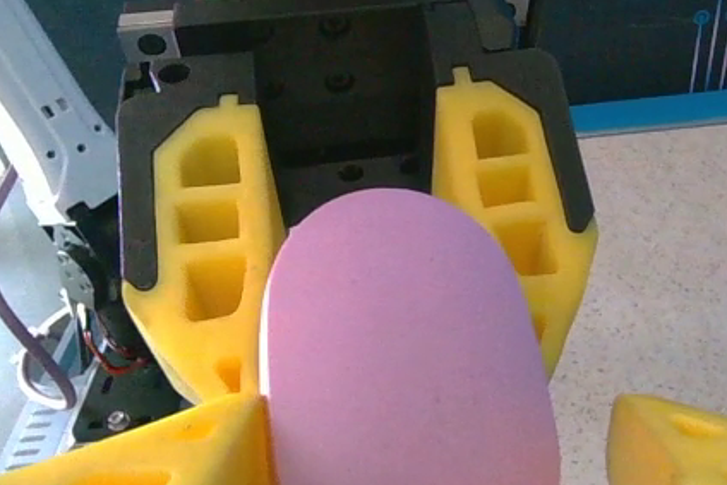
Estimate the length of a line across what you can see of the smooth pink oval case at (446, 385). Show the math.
Physical size ~ 3.7 cm
Edge pixels: (269, 411), (544, 372)
Apparent size = sqrt((544 - 269)**2 + (411 - 372)**2) = 278 px
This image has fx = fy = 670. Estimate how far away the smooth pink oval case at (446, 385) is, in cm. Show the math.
Distance = focal length * physical size / apparent size = 670 * 3.7 / 278 = 8.9 cm
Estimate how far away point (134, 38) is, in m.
0.14
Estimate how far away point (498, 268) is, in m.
0.10
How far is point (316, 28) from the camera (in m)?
0.14
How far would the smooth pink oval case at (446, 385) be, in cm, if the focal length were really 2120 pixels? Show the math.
Distance = focal length * physical size / apparent size = 2120 * 3.7 / 278 = 28.2 cm
